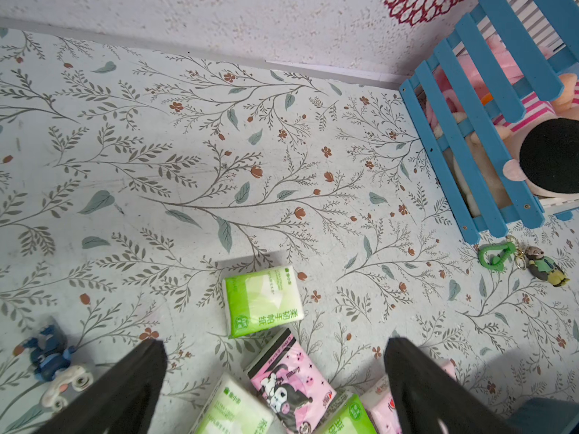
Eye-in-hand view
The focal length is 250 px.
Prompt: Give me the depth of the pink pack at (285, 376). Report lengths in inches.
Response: It's roughly 9.1 in from the lens.

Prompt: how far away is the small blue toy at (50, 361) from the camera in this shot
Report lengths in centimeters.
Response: Close to 18.9 cm.

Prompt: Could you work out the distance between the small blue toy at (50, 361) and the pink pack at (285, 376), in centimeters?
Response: 18.9 cm

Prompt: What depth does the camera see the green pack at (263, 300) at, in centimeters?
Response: It's about 24.6 cm away.

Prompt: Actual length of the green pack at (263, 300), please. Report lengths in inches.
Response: It measures roughly 2.9 in.

